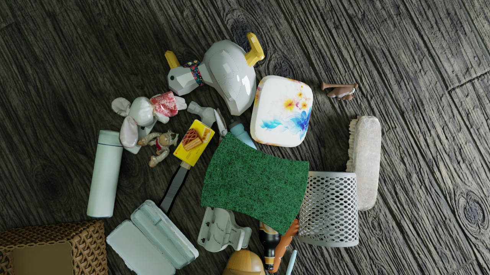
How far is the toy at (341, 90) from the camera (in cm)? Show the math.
Opposite edges: (320, 84), (357, 87)
True span parallel to the image plane ≈ 10.4 cm
Apparent span = sqrt((357 - 320)^2 + (87 - 84)^2) = 37 px
Focal length ≈ 350 px
Depth = focal length * true span / apparent span = 350 * 10.4 / 37 = 98.4 cm
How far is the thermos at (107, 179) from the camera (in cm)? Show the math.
Opposite edges: (112, 130), (99, 217)
True span parallel to the image plane ≈ 23.5 cm
Apparent span = sqrt((112 - 99)^2 + (217 - 130)^2) = 88 px
Depth = focal length * true span / apparent span = 350 * 23.5 / 88 = 93.5 cm
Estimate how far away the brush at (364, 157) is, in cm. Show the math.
Opposite edges: (366, 115), (360, 210)
True span parallel to the image plane ≈ 27.1 cm
Apparent span = sqrt((366 - 360)^2 + (210 - 115)^2) = 95 px
Depth = focal length * true span / apparent span = 350 * 27.1 / 95 = 99.8 cm
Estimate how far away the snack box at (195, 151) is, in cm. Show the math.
Opposite edges: (205, 125), (182, 161)
True span parallel to the image plane ≈ 11.1 cm
Apparent span = sqrt((205 - 182)^2 + (161 - 125)^2) = 43 px
Depth = focal length * true span / apparent span = 350 * 11.1 / 43 = 90.3 cm
